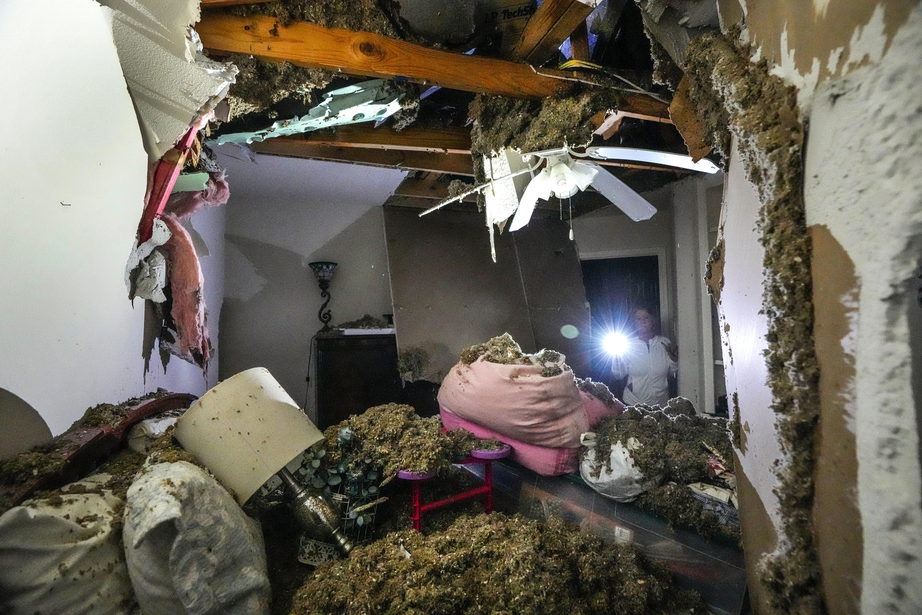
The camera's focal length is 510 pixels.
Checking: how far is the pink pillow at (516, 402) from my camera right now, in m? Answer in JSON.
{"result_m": 2.05}
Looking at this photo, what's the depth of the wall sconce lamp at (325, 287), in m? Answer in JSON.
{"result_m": 3.66}
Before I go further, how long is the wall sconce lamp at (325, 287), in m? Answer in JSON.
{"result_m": 0.48}
